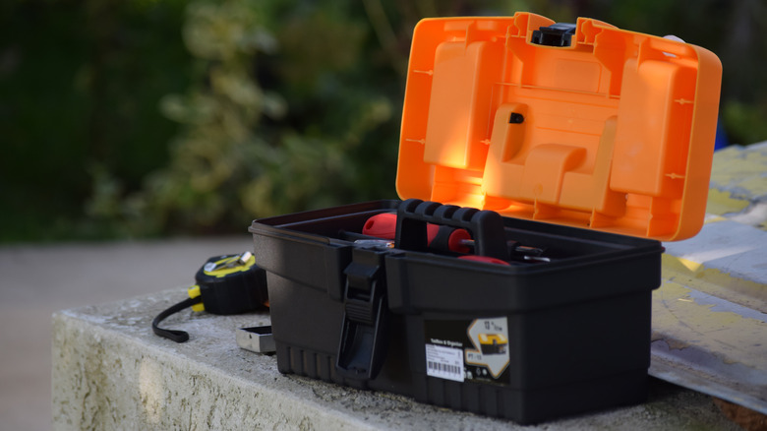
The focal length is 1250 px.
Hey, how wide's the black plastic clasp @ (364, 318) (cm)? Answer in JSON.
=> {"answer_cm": 3.3}
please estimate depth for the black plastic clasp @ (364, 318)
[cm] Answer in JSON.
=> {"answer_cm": 91.6}
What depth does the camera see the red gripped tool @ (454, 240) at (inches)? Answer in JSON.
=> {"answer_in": 38.9}
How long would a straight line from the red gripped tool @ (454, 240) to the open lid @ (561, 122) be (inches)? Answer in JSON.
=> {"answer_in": 7.0}
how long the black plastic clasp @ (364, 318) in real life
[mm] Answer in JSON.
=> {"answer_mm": 101}
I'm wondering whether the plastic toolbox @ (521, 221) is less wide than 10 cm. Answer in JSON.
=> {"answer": false}
